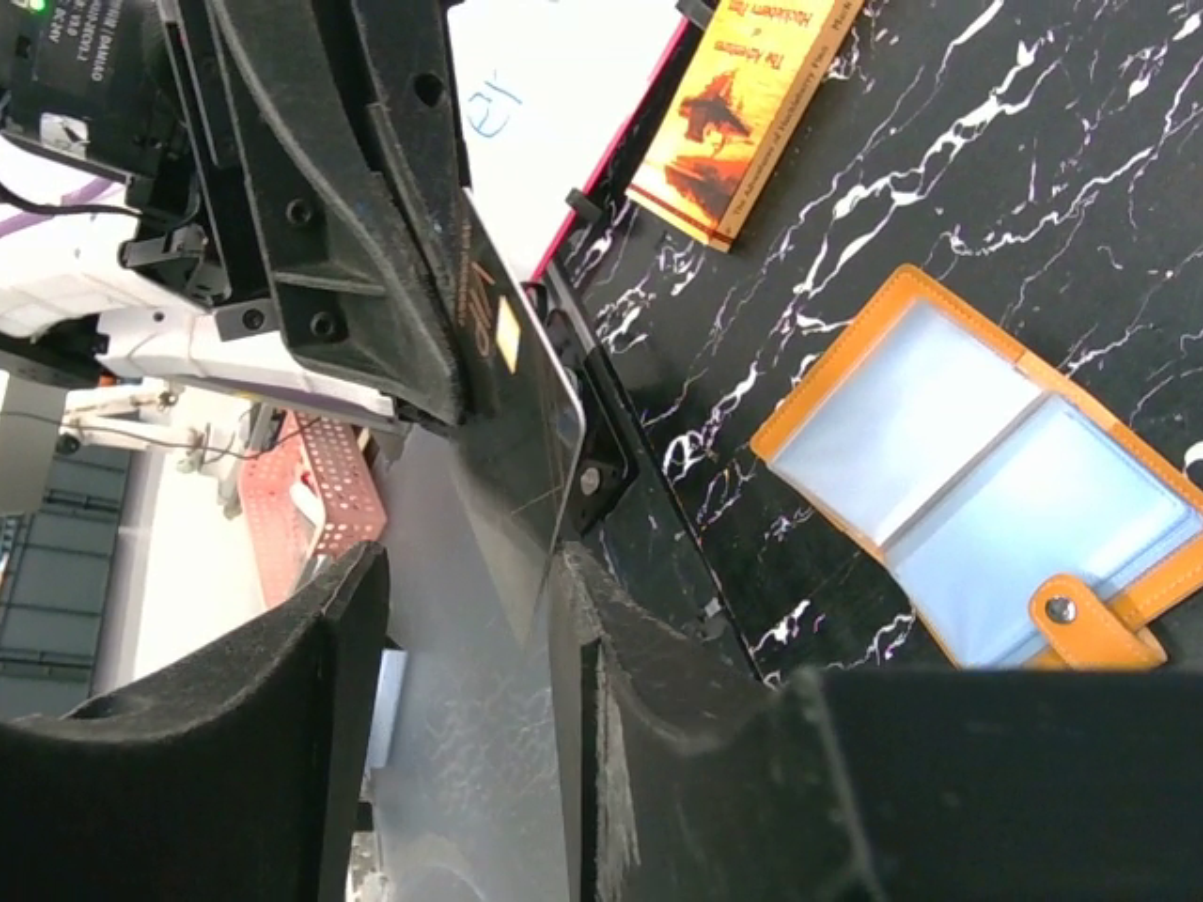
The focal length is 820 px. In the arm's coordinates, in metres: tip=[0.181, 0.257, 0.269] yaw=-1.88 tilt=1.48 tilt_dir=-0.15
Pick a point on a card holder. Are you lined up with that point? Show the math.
Card holder: at (1044, 536)
Where the gripper would land if lowered straight down: (1164, 700)
Error right in the image ≈ -0.012 m
Error up in the image ≈ 0.059 m
Image right, in the arm's axes = (cos(yaw), sin(yaw)) = (cos(-1.88), sin(-1.88)) = (-0.304, -0.953)
Image up, in the arm's axes = (-sin(yaw), cos(yaw)) = (0.953, -0.304)
Move = error right × image right + error up × image up = -0.012 × (-0.304, -0.953) + 0.059 × (0.953, -0.304) = (0.060, -0.006) m
New position = tip + move = (0.181, 0.257) + (0.060, -0.006) = (0.241, 0.251) m
Distance to move = √(0.060² + (-0.006)²) = 0.060 m
Lined up (within 0.02 m)? 0.060 ≥ 0.02, so no
